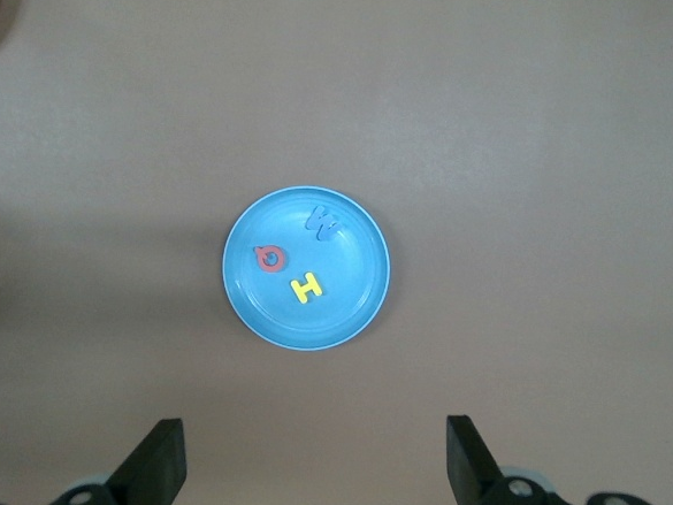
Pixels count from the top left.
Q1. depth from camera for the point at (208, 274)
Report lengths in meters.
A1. 0.555m

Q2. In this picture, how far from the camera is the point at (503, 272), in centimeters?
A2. 54.8cm

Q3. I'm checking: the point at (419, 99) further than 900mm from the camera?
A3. no

